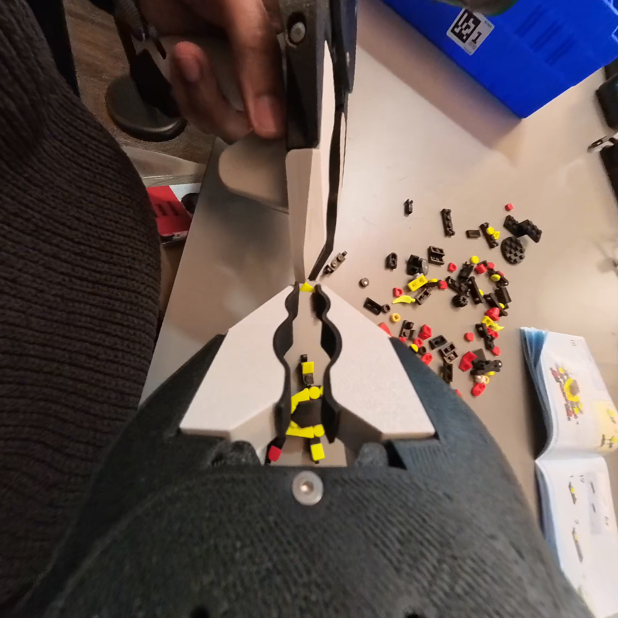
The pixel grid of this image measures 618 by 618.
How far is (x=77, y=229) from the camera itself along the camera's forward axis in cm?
13.6

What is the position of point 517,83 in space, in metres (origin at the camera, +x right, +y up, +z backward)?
(0.252, 0.273, -0.313)

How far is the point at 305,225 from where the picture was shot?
12.7 cm

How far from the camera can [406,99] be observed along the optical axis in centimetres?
28.3

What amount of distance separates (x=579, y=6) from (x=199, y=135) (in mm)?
1052

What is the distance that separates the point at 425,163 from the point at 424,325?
0.176m

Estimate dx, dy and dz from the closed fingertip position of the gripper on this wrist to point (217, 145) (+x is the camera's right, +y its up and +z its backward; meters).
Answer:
(-0.071, 0.113, -0.049)

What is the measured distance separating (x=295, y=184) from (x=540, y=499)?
0.347 m

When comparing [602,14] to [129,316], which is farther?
[602,14]

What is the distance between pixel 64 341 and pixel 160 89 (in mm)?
150

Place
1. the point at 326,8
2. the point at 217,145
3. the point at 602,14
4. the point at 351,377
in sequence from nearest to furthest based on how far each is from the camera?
the point at 351,377 < the point at 326,8 < the point at 217,145 < the point at 602,14

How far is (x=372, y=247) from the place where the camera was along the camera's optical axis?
235 millimetres

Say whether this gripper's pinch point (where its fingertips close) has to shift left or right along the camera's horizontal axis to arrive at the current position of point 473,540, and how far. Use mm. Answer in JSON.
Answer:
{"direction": "right", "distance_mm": 28}

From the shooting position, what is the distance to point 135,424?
6.5cm

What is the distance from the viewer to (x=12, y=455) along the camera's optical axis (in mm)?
111

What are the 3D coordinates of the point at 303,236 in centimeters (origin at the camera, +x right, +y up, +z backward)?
(-0.3, 3.6, -13.0)

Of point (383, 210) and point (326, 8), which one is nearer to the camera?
point (326, 8)

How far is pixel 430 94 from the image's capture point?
11.70 inches

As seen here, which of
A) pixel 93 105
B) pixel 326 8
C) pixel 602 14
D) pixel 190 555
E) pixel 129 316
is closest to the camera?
pixel 190 555

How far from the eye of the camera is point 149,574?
0.040 metres

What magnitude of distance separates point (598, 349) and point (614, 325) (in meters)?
0.051

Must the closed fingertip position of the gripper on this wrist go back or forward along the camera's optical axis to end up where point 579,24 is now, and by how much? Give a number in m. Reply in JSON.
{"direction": "forward", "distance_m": 0.102}

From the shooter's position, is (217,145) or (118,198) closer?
(118,198)

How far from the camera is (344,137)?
0.536 feet

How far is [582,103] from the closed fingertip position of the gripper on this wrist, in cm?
58.2

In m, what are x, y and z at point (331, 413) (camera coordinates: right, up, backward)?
(0.006, -0.030, -0.074)

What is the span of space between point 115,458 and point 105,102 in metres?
1.243
